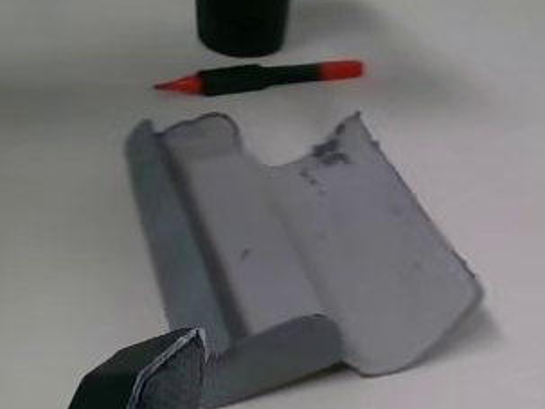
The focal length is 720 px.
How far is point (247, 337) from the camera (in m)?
0.246
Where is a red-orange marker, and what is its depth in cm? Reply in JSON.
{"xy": [258, 76], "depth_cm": 43.9}
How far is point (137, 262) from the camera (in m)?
0.316
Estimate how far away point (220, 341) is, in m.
0.246
